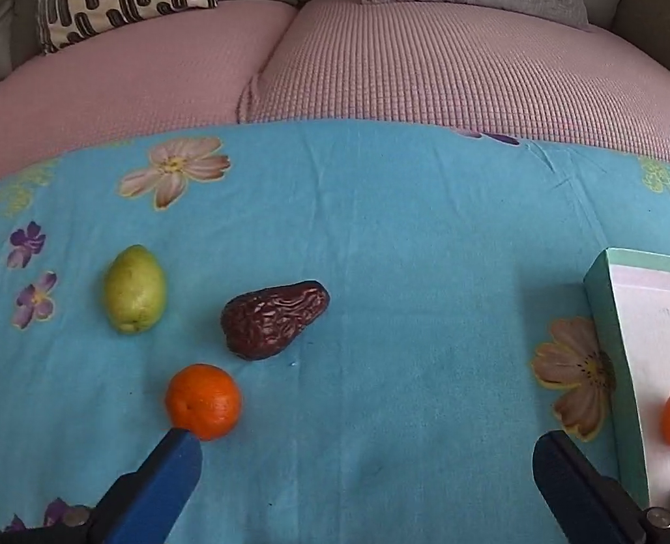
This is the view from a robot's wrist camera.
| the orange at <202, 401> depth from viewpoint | 0.16 metres |
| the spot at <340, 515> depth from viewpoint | 0.15 metres |
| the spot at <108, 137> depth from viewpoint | 0.37 metres |
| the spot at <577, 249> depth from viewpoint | 0.23 metres |
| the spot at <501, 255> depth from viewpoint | 0.23 metres |
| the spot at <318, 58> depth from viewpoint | 0.41 metres |
